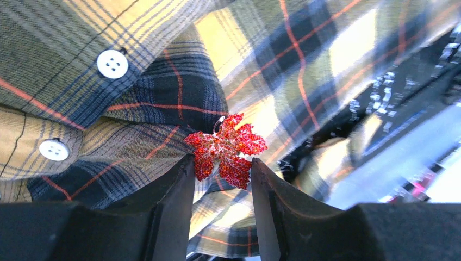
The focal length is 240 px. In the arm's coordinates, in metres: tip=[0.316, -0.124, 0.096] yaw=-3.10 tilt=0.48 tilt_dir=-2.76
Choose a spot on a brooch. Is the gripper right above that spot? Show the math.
Brooch: pixel (225, 149)
Where the gripper would land: (222, 160)
Error right in the image ≈ 0.001 m
Error up in the image ≈ 0.013 m
Image right, in the arm's axes = (cos(yaw), sin(yaw)) = (cos(-3.10), sin(-3.10)) = (-0.999, -0.042)
Image up, in the arm's axes = (-sin(yaw), cos(yaw)) = (0.042, -0.999)
Move = error right × image right + error up × image up = 0.001 × (-0.999, -0.042) + 0.013 × (0.042, -0.999) = (0.000, -0.013) m
Target = tip + move = (0.316, -0.124) + (0.000, -0.013) = (0.316, -0.137) m
Length of the move = √(0.000² + (-0.013)²) = 0.013 m
Lined up (within 0.02 m)? 0.013 < 0.02, so yes
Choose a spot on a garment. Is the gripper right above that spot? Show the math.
Garment: pixel (136, 70)
Where the gripper would land: (222, 160)
Error right in the image ≈ -0.035 m
Error up in the image ≈ 0.053 m
Image right, in the arm's axes = (cos(yaw), sin(yaw)) = (cos(-3.10), sin(-3.10)) = (-0.999, -0.042)
Image up, in the arm's axes = (-sin(yaw), cos(yaw)) = (0.042, -0.999)
Move = error right × image right + error up × image up = -0.035 × (-0.999, -0.042) + 0.053 × (0.042, -0.999) = (0.037, -0.051) m
Target = tip + move = (0.316, -0.124) + (0.037, -0.051) = (0.353, -0.175) m
Length of the move = √(0.037² + (-0.051)²) = 0.063 m
Lined up (within 0.02 m)? 0.063 ≥ 0.02, so no
